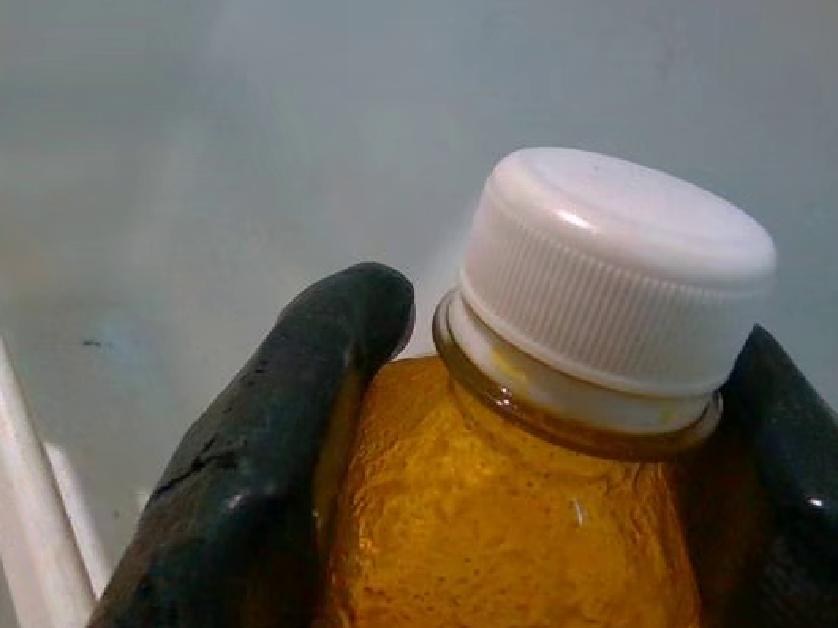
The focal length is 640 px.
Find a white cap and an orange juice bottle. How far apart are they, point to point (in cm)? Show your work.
White cap: pixel (623, 274), depth ~ 5.9 cm
Orange juice bottle: pixel (506, 514), depth ~ 6.2 cm
Difference in the image plane ~ 2.6 cm
Depth difference = 6.2 - 5.9 = 0.3 cm
Straight-line distance = sqrt(difference in the image plane**2 + depth difference**2) = sqrt(2.6**2 + 0.3**2) = 2.6 cm
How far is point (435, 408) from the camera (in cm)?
6.8
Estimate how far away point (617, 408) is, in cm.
6.3
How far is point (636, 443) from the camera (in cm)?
6.4
